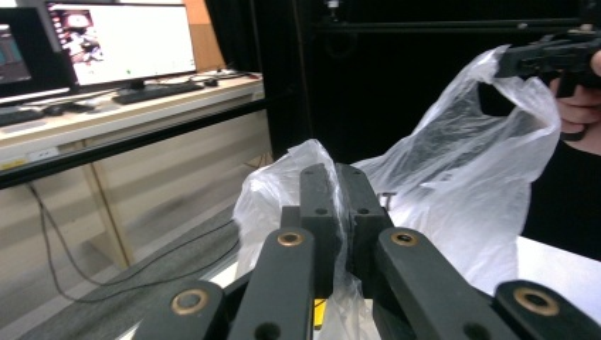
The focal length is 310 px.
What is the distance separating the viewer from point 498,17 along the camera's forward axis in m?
1.109

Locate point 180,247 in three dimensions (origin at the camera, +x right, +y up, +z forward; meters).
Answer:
(-0.647, -0.415, 1.654)

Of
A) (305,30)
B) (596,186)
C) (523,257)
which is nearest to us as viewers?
(523,257)

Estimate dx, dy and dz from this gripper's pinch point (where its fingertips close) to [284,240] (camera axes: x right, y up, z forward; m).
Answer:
(-0.013, -0.009, -0.041)

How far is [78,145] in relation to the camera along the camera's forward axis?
1181 mm

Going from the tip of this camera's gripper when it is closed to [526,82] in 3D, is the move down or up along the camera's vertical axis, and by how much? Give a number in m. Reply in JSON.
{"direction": "up", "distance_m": 0.085}

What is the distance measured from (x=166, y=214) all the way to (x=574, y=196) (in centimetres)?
189.6

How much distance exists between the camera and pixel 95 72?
1.474 metres

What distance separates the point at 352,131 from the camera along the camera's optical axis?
1.684 m

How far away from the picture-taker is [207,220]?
1878 millimetres

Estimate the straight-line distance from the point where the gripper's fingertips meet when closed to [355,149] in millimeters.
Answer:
1625

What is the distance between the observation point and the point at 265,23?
1.378m

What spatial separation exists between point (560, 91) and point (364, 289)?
1.090 ft

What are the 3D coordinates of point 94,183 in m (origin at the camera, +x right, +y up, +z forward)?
(-0.875, -0.056, 1.294)

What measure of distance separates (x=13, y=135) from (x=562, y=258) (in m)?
1.571

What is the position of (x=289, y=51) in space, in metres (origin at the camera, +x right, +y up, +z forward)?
(-0.054, 0.594, 1.538)

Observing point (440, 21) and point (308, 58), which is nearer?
point (440, 21)

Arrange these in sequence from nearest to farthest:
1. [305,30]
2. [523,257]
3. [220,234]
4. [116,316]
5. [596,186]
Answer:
[523,257] → [596,186] → [116,316] → [305,30] → [220,234]

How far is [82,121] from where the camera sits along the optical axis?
1196 mm

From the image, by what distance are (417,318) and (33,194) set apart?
57.48 inches

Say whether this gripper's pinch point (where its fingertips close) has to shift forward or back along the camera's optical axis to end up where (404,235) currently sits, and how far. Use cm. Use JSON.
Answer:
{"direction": "back", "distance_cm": 4.1}

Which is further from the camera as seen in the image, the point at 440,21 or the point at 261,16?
the point at 261,16

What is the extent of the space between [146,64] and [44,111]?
546mm

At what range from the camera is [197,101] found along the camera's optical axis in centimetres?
156.1

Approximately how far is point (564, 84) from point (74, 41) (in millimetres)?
1747

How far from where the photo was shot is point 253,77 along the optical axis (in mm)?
1975

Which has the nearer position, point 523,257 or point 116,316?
point 523,257
